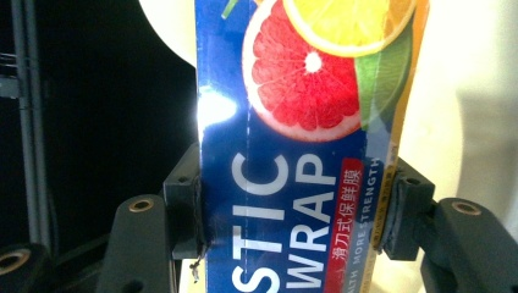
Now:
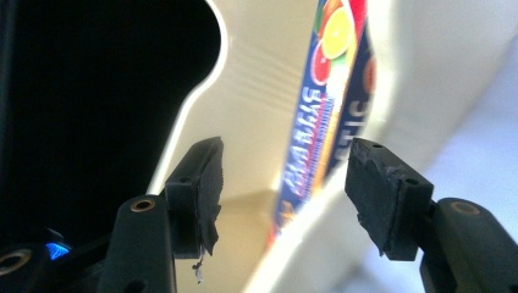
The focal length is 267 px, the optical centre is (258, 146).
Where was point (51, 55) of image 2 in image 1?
[78, 136]
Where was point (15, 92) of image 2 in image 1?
[52, 178]
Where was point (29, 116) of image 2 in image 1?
[68, 197]
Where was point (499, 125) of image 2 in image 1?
out of view
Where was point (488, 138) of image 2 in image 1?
out of view
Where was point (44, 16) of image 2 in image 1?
[66, 102]
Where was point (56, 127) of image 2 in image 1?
[93, 202]
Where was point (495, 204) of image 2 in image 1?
out of view
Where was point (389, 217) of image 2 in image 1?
on the gripper
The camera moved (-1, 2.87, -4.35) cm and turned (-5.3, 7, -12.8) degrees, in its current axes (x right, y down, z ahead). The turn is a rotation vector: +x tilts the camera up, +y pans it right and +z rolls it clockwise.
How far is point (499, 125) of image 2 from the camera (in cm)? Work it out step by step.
In image 1: out of view, so can't triangulate
Estimated depth ≈ 19.3 cm
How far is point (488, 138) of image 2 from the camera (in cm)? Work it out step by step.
In image 1: out of view, so can't triangulate
Estimated depth ≈ 19.7 cm
